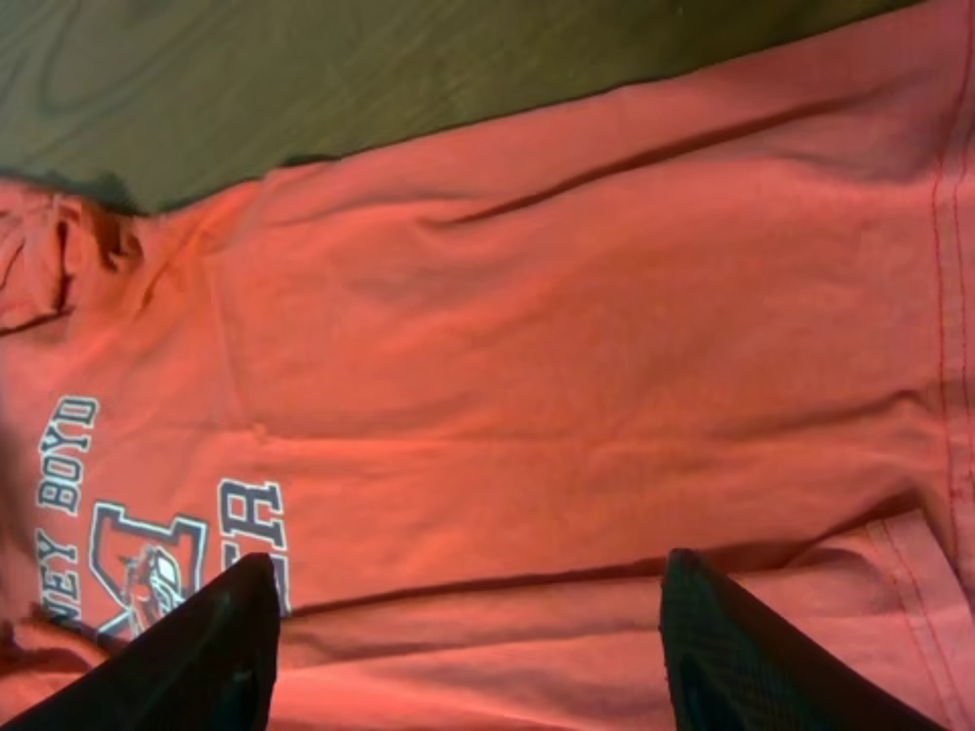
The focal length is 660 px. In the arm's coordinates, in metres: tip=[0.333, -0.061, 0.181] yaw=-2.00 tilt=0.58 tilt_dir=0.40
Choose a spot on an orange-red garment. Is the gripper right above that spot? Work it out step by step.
Orange-red garment: at (630, 323)
Going straight down, the gripper lands at: (675, 430)
Offset right in the image ≈ -0.019 m
Offset up in the image ≈ 0.043 m
Image right, in the arm's axes = (cos(yaw), sin(yaw)) = (cos(-2.00), sin(-2.00)) = (-0.416, -0.909)
Image up, in the arm's axes = (-sin(yaw), cos(yaw)) = (0.909, -0.416)
Move = offset right · image right + offset up · image up = -0.019 · (-0.416, -0.909) + 0.043 · (0.909, -0.416) = (0.047, -0.001) m
New position = tip + move = (0.333, -0.061) + (0.047, -0.001) = (0.380, -0.062) m
Length of the move = √(0.047² + (-0.001)²) = 0.047 m
Lined up (within 0.02 m)? 0.047 ≥ 0.02, so no
